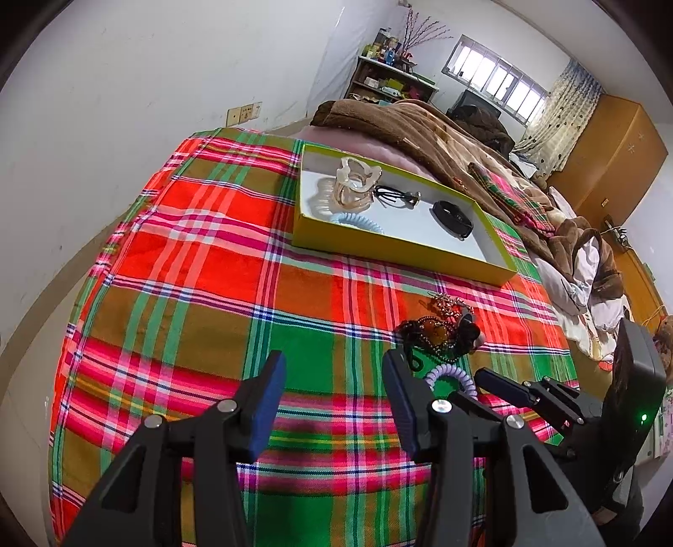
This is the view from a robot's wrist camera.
the plaid cloth at (189, 261) camera range: 16.9 cm
camera-to-surface at (181, 194) distance: 20.6 cm
point-to-point distance the plaid cloth at (189, 261)–the surface at (275, 147): 22.1 cm
depth separation the surface at (446, 314) to the surface at (275, 147): 8.4 cm
